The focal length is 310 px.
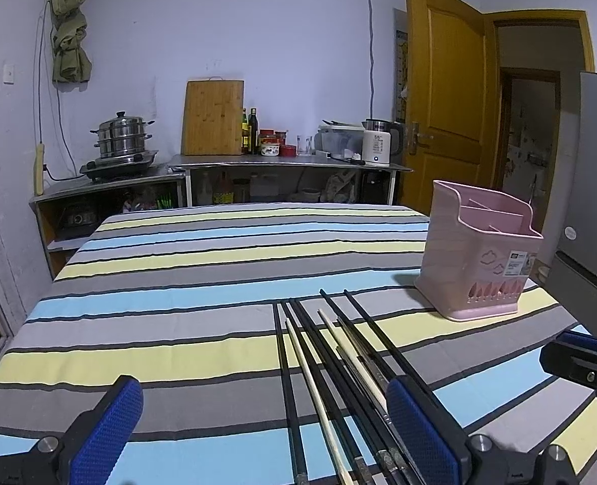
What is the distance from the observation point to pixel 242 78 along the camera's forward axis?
1.579 m

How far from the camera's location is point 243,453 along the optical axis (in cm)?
16.2

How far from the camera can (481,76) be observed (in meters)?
1.578

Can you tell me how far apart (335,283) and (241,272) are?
0.397ft

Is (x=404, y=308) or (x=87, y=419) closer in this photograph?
(x=87, y=419)

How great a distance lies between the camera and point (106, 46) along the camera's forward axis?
124.2 cm

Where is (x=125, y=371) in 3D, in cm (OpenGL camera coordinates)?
(-14.5, -10.5, -21.5)

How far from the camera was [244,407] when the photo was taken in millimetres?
199

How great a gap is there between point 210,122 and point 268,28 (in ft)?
2.255

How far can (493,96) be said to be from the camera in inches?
65.37

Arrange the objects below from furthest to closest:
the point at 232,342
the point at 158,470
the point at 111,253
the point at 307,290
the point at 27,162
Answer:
1. the point at 27,162
2. the point at 111,253
3. the point at 307,290
4. the point at 232,342
5. the point at 158,470

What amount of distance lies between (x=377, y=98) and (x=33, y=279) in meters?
2.186

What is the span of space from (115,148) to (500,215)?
1456 millimetres

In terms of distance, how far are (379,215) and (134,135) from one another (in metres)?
1.171

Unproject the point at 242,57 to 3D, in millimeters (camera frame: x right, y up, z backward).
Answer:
(-282, 1078, -1532)

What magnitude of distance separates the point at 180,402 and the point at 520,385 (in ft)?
1.021

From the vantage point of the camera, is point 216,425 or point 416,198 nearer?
point 216,425

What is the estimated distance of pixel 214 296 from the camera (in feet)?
1.109

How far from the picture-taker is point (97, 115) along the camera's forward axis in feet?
4.522

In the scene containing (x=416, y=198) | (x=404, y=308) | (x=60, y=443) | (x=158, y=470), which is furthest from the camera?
(x=416, y=198)

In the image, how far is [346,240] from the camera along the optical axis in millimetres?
523

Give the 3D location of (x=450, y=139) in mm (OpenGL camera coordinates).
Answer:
(932, 655, -1674)
